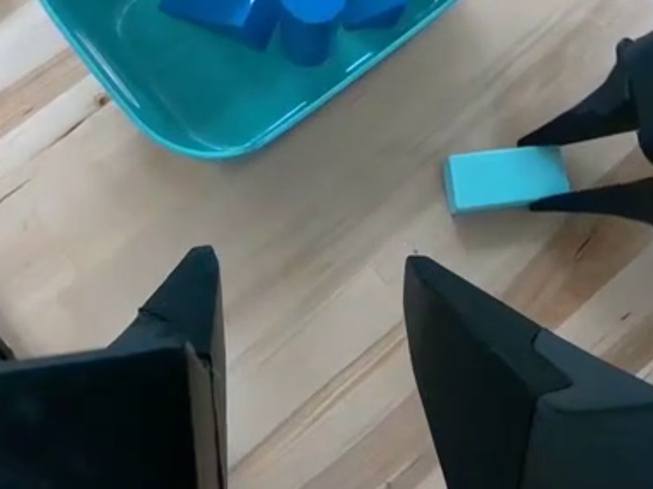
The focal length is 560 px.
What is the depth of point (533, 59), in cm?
31.9
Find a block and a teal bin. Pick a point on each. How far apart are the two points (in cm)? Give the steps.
Block: pixel (498, 179), depth ~ 29.3 cm
Teal bin: pixel (214, 97), depth ~ 30.7 cm
Gap in the image plane ~ 15.8 cm
Depth gap = 30.7 - 29.3 = 1.4 cm
Distance = sqrt(gap in the image plane**2 + depth gap**2) = sqrt(15.8**2 + 1.4**2) = 15.9 cm
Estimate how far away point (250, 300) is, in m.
0.294
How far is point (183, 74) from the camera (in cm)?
30.8
